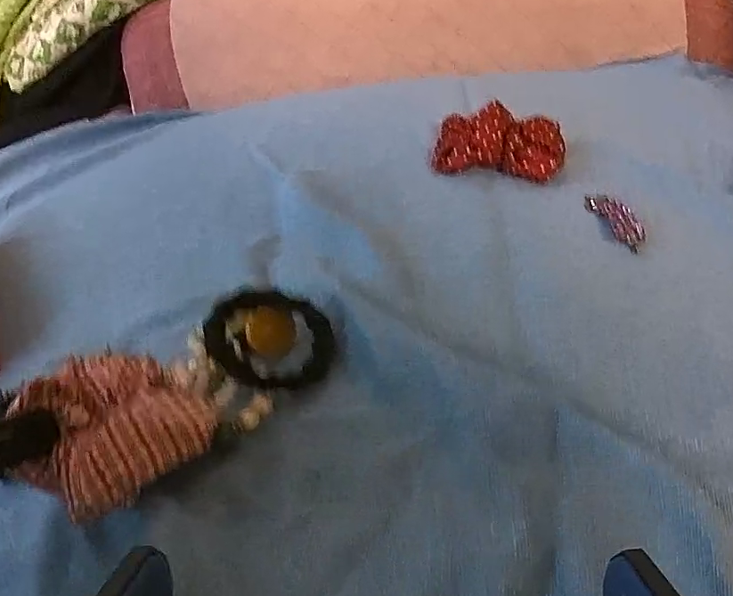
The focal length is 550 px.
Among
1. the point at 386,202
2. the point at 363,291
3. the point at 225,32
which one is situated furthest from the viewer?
the point at 225,32

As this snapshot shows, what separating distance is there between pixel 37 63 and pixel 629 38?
0.779 metres

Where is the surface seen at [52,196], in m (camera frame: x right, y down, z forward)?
(-0.326, -0.119, 0.502)

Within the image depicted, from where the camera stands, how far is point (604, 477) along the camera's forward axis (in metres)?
0.171

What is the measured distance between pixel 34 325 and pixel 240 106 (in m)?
0.388

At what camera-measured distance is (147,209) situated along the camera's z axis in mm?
418

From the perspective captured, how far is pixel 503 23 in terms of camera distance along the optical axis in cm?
57.8

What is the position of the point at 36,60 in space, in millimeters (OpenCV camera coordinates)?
(-463, -361, 625)

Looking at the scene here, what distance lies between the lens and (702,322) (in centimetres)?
22.5

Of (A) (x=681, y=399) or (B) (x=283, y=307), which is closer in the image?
(A) (x=681, y=399)

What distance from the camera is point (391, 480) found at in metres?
0.187

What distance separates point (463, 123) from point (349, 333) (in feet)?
0.646

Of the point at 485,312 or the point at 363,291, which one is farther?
the point at 363,291

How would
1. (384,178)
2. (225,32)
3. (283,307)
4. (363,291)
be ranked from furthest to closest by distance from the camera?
(225,32) → (384,178) → (363,291) → (283,307)

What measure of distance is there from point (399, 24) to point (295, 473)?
21.96 inches

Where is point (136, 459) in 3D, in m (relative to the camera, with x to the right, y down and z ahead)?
(-0.082, 0.054, 0.176)

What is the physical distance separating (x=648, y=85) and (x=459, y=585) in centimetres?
54.9

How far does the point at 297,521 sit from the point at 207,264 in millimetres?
197

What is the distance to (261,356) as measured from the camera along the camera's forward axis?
0.833 ft

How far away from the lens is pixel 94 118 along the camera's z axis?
697mm

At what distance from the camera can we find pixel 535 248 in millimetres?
292

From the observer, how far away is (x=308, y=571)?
162mm

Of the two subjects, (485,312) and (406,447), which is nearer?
(406,447)
